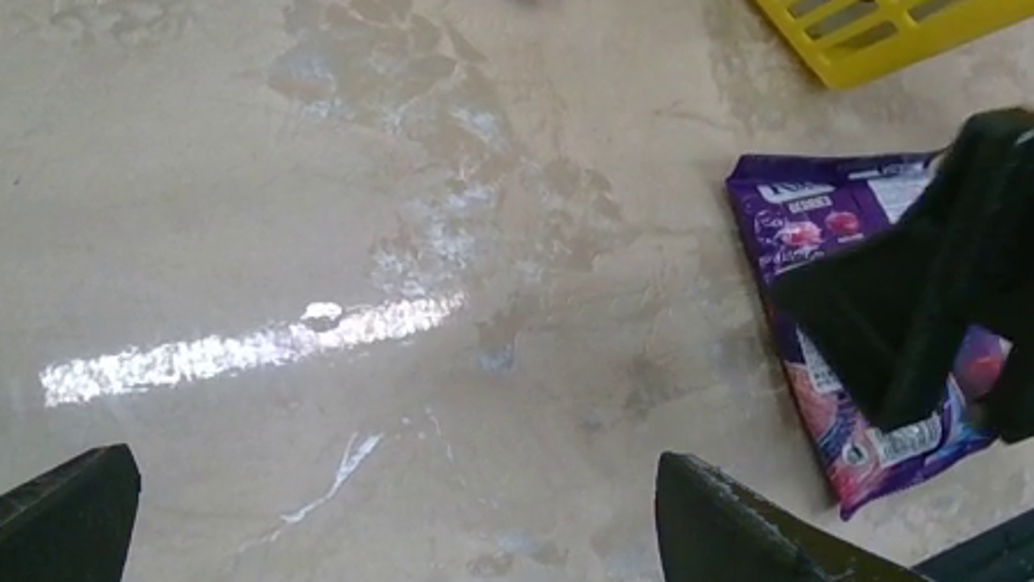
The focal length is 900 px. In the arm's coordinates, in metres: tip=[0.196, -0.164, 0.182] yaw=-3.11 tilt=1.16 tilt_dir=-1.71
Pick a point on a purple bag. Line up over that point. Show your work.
Purple bag: pixel (799, 206)
Where the gripper would land: (215, 530)
Error right in the picture: about 0.250 m
Error up in the picture: about 0.151 m
Picture right, in the arm's axes = (cos(yaw), sin(yaw)) = (cos(-3.11), sin(-3.11)) = (-1.000, -0.032)
Picture up, in the arm's axes = (-sin(yaw), cos(yaw)) = (0.032, -1.000)
Move = error right * picture right + error up * picture up = 0.250 * (-1.000, -0.032) + 0.151 * (0.032, -1.000) = (-0.245, -0.159) m
New position = tip + move = (0.196, -0.164) + (-0.245, -0.159) = (-0.049, -0.323) m
Distance to move = sqrt((-0.245)^2 + (-0.159)^2) = 0.292 m
Already lined up (within 0.02 m)? 0.292 >= 0.02, so no
